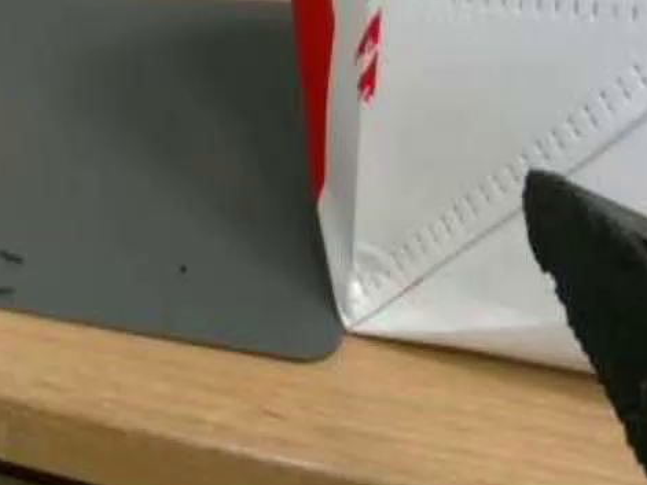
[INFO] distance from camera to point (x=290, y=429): 252 mm.
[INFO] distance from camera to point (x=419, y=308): 278 mm.
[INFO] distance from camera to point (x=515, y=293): 267 mm.
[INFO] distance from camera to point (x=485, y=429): 264 mm.
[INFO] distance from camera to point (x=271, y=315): 288 mm.
